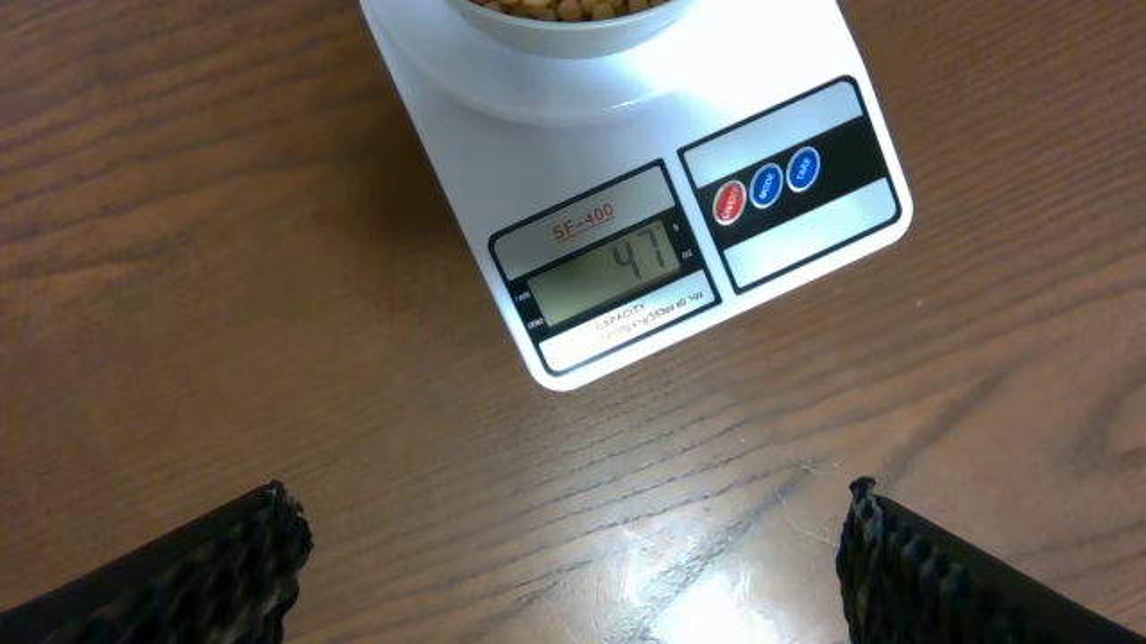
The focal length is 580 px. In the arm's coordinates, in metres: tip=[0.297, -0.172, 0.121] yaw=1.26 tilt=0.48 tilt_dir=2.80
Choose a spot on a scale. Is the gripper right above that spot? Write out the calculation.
Scale: at (786, 251)
Spot straight below the gripper: (569, 417)
Error right in the image ≈ 0.078 m
Error up in the image ≈ 0.063 m
Image right, in the arm's axes = (cos(yaw), sin(yaw)) = (cos(1.26), sin(1.26)) = (0.306, 0.952)
Image up, in the arm's axes = (-sin(yaw), cos(yaw)) = (-0.952, 0.306)
Move = error right * image right + error up * image up = 0.078 * (0.306, 0.952) + 0.063 * (-0.952, 0.306) = (-0.036, 0.094) m
Target = tip + move = (0.297, -0.172) + (-0.036, 0.094) = (0.261, -0.078) m
Distance to move = sqrt((-0.036)^2 + 0.094^2) = 0.101 m
Lined up (within 0.02 m)? 0.101 >= 0.02, so no
